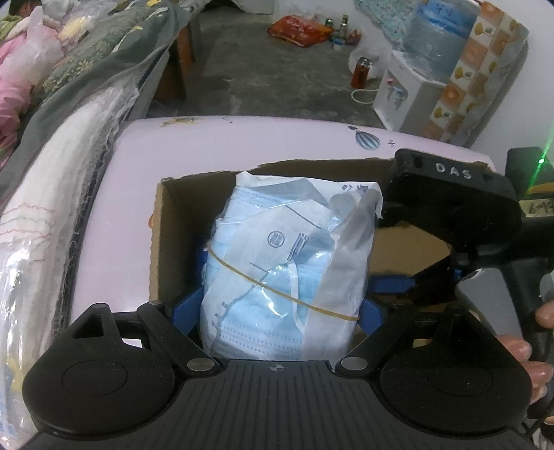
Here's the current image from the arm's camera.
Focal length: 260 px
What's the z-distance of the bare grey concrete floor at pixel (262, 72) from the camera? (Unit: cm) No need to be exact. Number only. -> 126
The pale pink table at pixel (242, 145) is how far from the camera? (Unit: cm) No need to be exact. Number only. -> 33
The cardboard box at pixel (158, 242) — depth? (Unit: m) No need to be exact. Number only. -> 0.14
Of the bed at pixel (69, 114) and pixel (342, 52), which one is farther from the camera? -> pixel (342, 52)
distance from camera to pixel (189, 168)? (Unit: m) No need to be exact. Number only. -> 0.31
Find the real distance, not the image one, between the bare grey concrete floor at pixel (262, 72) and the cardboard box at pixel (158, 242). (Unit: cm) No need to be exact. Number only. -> 143
